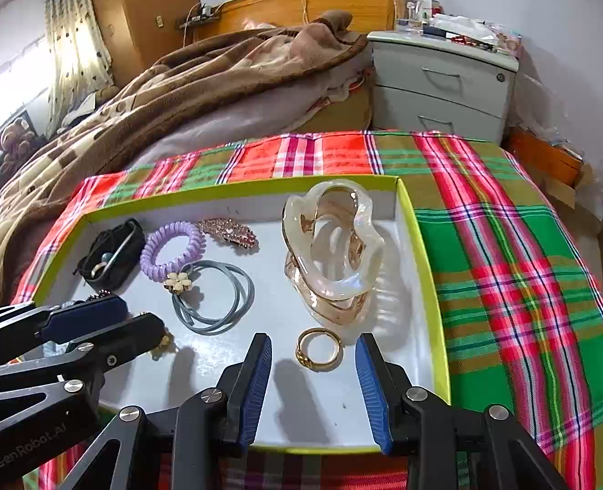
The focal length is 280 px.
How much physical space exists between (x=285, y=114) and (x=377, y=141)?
0.362m

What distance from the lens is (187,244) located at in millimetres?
195

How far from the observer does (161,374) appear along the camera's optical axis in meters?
0.128

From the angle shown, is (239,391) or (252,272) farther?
(252,272)

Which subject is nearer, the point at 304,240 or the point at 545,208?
the point at 304,240

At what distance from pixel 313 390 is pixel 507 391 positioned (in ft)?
0.326

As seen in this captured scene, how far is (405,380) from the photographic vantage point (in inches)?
3.25

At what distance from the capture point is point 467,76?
1.662 feet

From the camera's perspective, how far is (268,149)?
0.265 m

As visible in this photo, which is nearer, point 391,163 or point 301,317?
point 301,317

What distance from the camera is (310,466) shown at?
0.093m

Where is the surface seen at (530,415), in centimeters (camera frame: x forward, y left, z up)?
(8.4, -11.5, -8.2)

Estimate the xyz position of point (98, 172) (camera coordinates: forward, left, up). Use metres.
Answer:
(0.395, 0.365, 0.140)

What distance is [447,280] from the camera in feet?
0.486

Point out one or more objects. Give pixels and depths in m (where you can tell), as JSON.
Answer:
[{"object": "tray", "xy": [421, 266], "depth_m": 0.125}, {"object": "gold ring", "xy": [319, 349]}]

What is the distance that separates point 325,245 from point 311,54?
0.658 m

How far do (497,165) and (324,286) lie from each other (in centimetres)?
23.5

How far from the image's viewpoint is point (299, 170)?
0.765 feet
